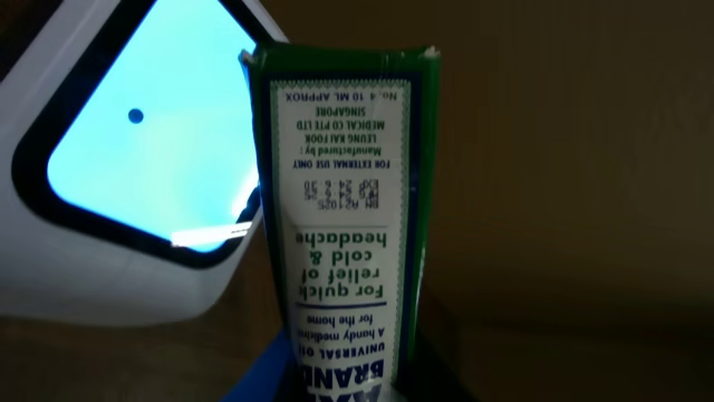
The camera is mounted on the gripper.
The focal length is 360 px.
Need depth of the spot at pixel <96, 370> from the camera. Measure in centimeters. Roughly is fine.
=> 15cm from the camera.
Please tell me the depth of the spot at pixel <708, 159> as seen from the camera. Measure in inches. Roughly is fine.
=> Somewhere near 10in.
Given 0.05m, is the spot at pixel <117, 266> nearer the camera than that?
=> no
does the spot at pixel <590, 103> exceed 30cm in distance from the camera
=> no
